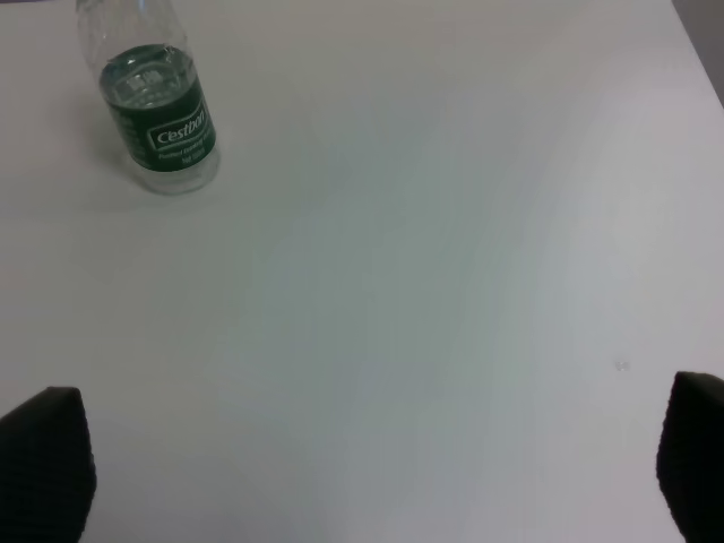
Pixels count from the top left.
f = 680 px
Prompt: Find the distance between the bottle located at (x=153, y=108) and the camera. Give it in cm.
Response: 40.5 centimeters.

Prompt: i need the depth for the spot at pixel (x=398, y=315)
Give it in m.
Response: 0.411 meters.

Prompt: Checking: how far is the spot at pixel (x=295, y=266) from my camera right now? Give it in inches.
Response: 17.1 inches.

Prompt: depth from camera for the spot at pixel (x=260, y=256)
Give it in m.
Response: 0.440 meters.

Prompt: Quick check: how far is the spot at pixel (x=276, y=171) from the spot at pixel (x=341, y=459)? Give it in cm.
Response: 21.8 centimeters.

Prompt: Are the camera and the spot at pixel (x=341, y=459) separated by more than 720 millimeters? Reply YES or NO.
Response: NO.

